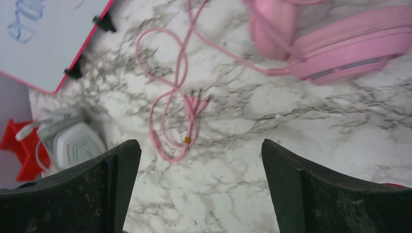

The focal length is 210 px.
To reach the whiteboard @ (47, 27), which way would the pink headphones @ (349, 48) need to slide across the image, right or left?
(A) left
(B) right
A
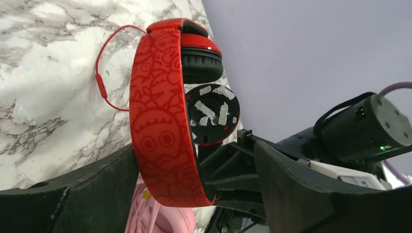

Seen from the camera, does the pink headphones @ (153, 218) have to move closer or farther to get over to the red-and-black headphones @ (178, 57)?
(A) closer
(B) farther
A
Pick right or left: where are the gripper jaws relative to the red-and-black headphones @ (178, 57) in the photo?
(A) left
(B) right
B
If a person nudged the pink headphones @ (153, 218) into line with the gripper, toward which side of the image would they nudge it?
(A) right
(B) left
A
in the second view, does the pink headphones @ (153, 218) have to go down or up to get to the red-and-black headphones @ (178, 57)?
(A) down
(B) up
B
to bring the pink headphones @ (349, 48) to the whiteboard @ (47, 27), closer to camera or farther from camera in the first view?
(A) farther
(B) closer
A
